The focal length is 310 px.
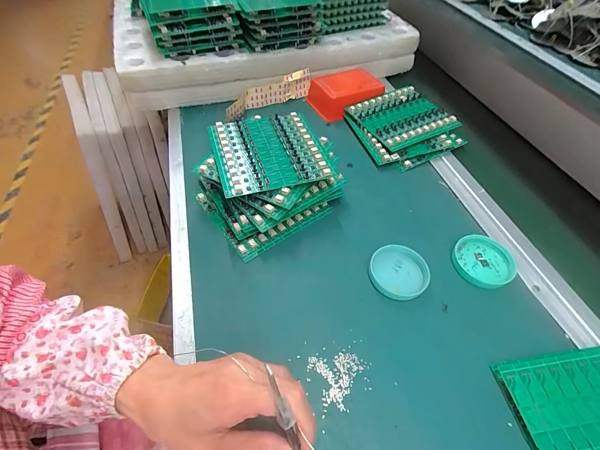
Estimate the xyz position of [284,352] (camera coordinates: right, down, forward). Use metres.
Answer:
(-0.015, 0.121, 0.294)

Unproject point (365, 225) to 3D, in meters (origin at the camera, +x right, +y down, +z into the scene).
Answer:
(0.084, 0.001, 0.402)

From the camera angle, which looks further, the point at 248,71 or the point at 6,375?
the point at 248,71

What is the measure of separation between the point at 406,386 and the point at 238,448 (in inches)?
6.14

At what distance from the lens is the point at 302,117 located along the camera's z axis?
44.2 centimetres

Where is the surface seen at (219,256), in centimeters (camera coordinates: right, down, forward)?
(-9.3, 3.7, 35.8)

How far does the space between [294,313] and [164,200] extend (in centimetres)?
90.9

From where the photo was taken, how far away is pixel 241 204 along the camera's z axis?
368 millimetres

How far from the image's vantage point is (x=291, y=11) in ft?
1.714

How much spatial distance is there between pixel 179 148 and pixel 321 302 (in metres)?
0.323

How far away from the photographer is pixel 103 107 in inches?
33.97

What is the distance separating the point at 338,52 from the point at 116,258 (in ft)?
3.661

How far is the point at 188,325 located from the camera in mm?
308

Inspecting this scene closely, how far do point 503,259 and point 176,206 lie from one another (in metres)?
0.410

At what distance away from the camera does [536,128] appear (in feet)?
1.823

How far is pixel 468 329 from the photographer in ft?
1.052

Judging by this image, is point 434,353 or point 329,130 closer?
point 434,353

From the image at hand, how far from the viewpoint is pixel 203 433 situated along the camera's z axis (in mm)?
211

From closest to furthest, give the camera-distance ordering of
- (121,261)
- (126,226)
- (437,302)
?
(437,302), (126,226), (121,261)

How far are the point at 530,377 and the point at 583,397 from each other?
4.2 centimetres

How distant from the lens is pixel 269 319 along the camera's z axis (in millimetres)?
309

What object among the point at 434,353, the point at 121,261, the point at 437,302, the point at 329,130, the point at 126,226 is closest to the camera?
the point at 434,353

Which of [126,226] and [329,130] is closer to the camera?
[329,130]
